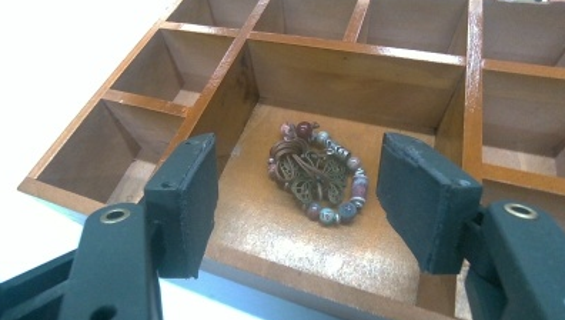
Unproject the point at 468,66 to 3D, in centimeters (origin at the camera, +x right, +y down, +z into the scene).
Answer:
(9.3, -4.7, 15.5)

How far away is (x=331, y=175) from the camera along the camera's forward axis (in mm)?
177

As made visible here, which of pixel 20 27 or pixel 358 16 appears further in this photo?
pixel 20 27

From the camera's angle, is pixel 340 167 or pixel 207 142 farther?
pixel 340 167

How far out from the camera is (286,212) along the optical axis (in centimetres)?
17.5

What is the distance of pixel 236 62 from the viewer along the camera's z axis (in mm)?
179

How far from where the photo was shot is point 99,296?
48 mm

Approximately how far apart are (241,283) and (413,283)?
83mm

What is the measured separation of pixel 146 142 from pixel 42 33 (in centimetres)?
22.3

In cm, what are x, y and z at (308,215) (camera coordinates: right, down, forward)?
(1.4, 3.0, 17.0)

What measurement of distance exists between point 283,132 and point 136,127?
0.089 meters

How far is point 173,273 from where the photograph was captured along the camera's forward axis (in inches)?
2.99

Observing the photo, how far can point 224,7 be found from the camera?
24.3cm

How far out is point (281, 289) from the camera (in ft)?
0.397

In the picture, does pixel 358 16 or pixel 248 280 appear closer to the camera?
pixel 248 280

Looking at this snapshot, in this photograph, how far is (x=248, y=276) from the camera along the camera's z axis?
12.2 centimetres

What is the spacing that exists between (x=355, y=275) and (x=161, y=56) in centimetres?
18.2

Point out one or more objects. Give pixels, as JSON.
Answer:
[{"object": "beaded bracelet", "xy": [316, 172]}]
